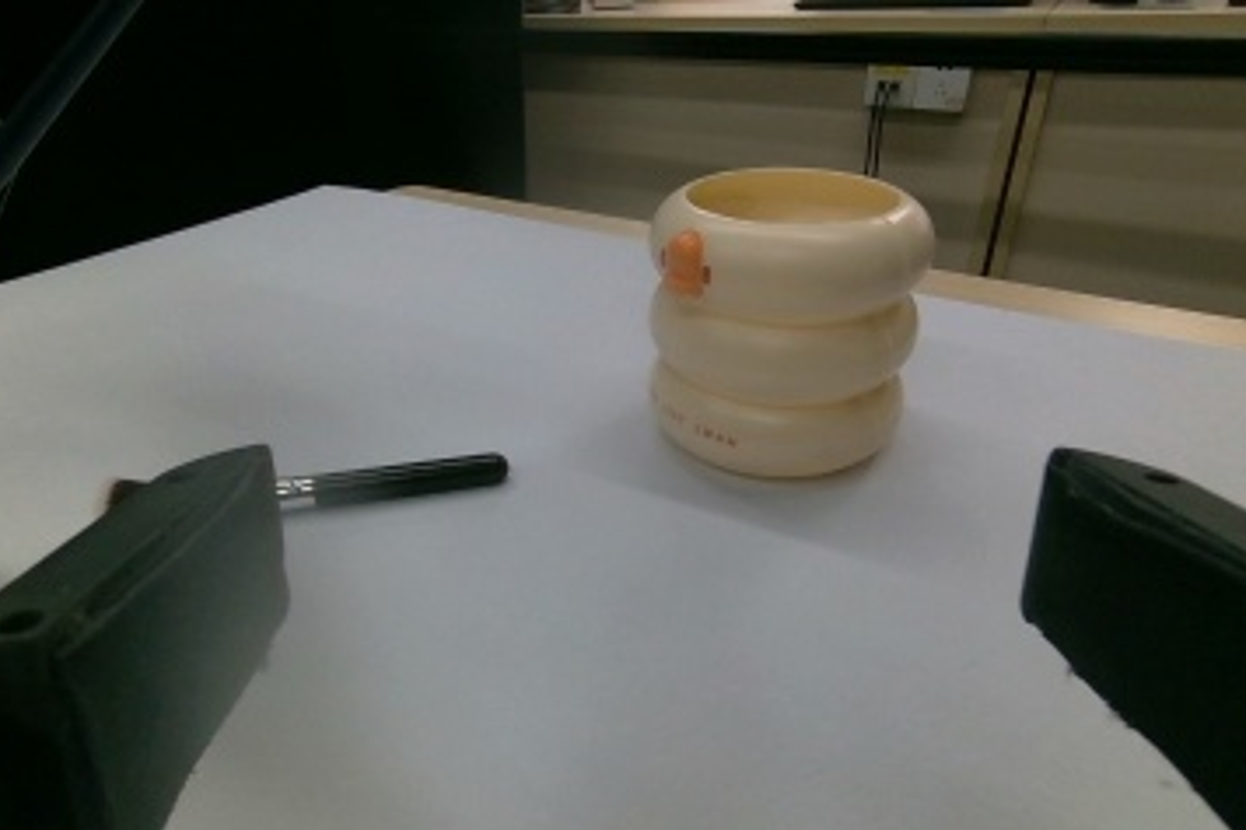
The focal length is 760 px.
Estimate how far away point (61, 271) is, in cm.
54.6
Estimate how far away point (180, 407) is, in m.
0.361
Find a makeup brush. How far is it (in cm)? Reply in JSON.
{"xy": [474, 471], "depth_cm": 29.4}
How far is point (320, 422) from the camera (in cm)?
34.6
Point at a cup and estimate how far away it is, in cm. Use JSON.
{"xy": [792, 250], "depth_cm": 24.4}
